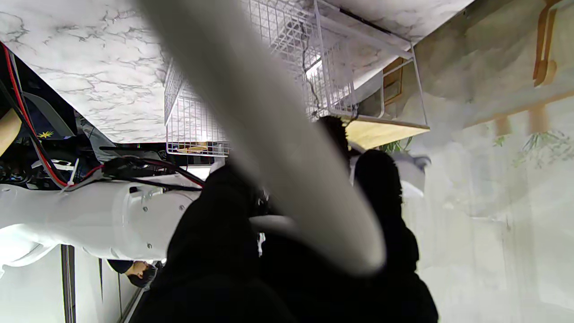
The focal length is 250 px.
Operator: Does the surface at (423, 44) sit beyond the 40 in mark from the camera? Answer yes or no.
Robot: No
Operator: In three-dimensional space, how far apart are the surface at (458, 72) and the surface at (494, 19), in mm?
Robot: ~123 mm
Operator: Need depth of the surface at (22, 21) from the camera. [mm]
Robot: ~332 mm
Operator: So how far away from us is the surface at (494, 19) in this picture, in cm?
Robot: ~54.4 cm
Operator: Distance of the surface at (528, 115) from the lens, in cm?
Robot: ~47.3 cm
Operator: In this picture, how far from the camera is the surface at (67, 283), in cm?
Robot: ~285.8 cm
